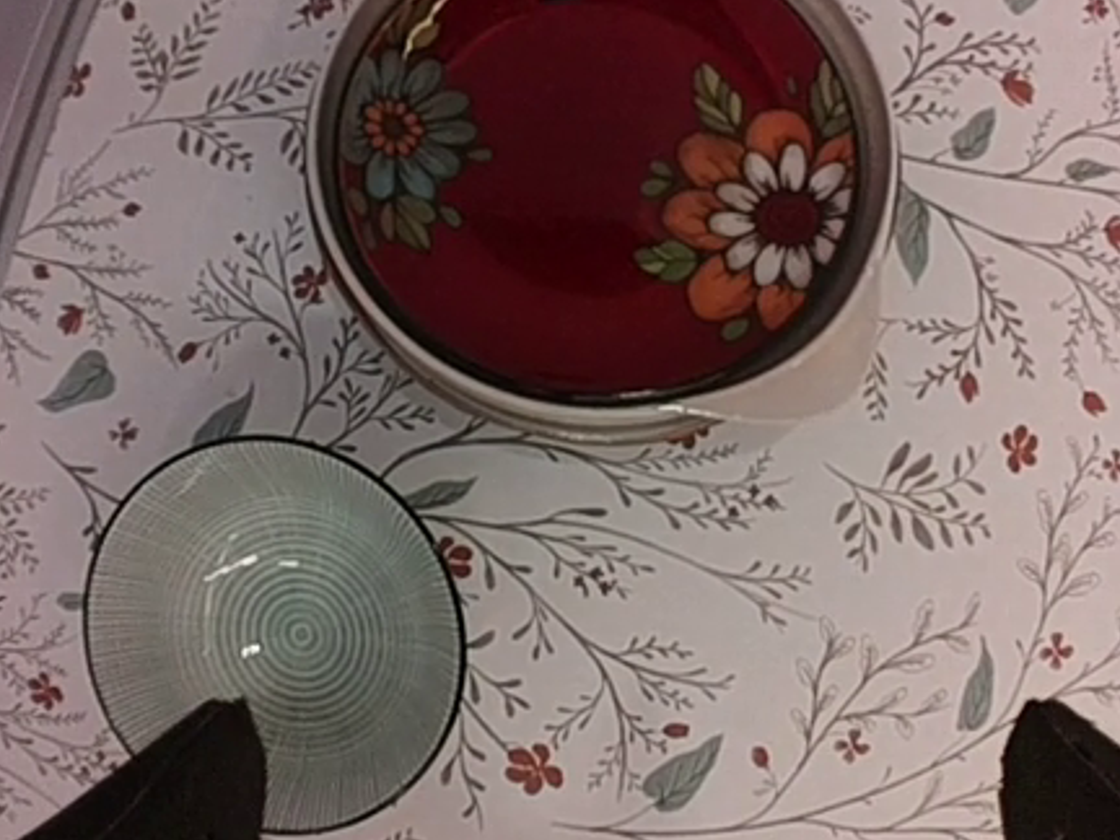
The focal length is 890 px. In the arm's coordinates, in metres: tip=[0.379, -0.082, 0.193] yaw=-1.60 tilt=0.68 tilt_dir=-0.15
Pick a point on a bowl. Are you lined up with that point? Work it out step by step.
Bowl: at (265, 574)
Where the gripper would land if it went straight down: (574, 605)
Error right in the picture: about -0.099 m
Error up in the picture: about 0.007 m
Picture right, in the arm's axes = (cos(yaw), sin(yaw)) = (cos(-1.60), sin(-1.60)) = (-0.029, -1.000)
Picture up, in the arm's axes = (-sin(yaw), cos(yaw)) = (1.000, -0.029)
Move = error right * picture right + error up * picture up = -0.099 * (-0.029, -1.000) + 0.007 * (1.000, -0.029) = (0.010, 0.099) m
Goal = tip + move = (0.379, -0.082) + (0.010, 0.099) = (0.389, 0.017) m
Distance to move = sqrt(0.010^2 + 0.099^2) = 0.100 m
Lined up (within 0.02 m)? 0.100 >= 0.02, so no
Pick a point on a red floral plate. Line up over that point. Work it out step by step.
Red floral plate: at (600, 182)
Where the gripper would land if it went straight down: (574, 605)
Error right in the picture: about 0.004 m
Error up in the picture: about 0.128 m
Picture right, in the arm's axes = (cos(yaw), sin(yaw)) = (cos(-1.60), sin(-1.60)) = (-0.029, -1.000)
Picture up, in the arm's axes = (-sin(yaw), cos(yaw)) = (1.000, -0.029)
Move = error right * picture right + error up * picture up = 0.004 * (-0.029, -1.000) + 0.128 * (1.000, -0.029) = (0.128, -0.008) m
Goal = tip + move = (0.379, -0.082) + (0.128, -0.008) = (0.507, -0.090) m
Distance to move = sqrt(0.128^2 + (-0.008)^2) = 0.128 m
Lined up before the move (within 0.02 m)? 0.128 >= 0.02, so no
